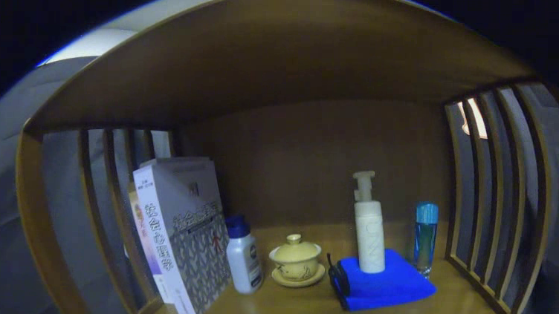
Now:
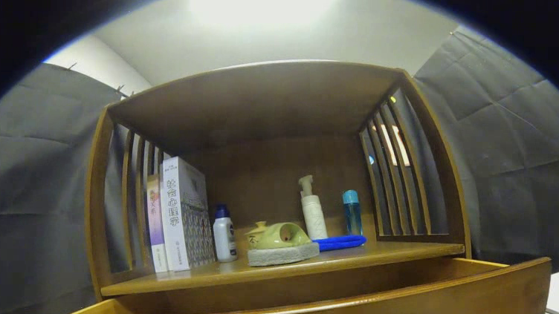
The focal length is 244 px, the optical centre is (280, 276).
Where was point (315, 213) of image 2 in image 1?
[372, 230]
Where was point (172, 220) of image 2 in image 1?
[163, 262]
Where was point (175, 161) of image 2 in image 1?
[149, 172]
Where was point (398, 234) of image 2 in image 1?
[473, 275]
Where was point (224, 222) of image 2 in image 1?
[241, 245]
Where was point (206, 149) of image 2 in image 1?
[217, 116]
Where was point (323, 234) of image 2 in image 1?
[380, 262]
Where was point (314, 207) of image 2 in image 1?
[371, 221]
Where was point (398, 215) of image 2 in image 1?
[483, 258]
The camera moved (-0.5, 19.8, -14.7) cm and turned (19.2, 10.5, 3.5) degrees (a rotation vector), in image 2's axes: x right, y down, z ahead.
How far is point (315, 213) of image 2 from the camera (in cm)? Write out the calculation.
Same point in image 1: (372, 230)
Lens distortion: too large to triangulate
Estimated depth ≈ 51.9 cm
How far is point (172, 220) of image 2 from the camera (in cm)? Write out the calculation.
Same point in image 1: (163, 262)
Lens distortion: too large to triangulate
Estimated depth ≈ 39.6 cm
